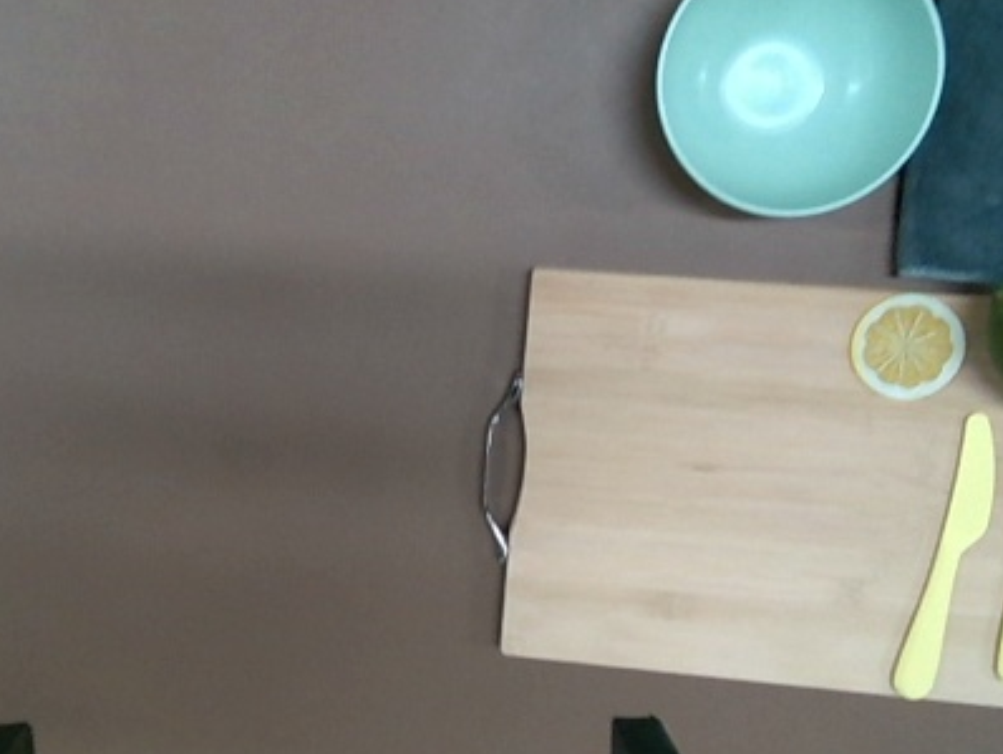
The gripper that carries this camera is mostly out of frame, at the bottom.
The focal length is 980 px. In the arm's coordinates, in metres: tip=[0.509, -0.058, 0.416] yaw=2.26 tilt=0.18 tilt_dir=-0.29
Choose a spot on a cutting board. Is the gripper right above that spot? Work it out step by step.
Cutting board: at (729, 513)
Spot straight below the gripper: (470, 329)
Gap right in the image: about 0.150 m
Gap up in the image: about -0.104 m
Image right, in the arm's axes = (cos(yaw), sin(yaw)) = (cos(2.26), sin(2.26)) = (-0.636, 0.772)
Image up, in the arm's axes = (-sin(yaw), cos(yaw)) = (-0.772, -0.636)
Move = gap right * image right + gap up * image up = 0.150 * (-0.636, 0.772) + (-0.104) * (-0.772, -0.636) = (-0.015, 0.182) m
New position = tip + move = (0.509, -0.058) + (-0.015, 0.182) = (0.494, 0.124) m
Length of the move = sqrt((-0.015)^2 + 0.182^2) = 0.183 m
Lined up (within 0.02 m)? 0.183 >= 0.02, so no
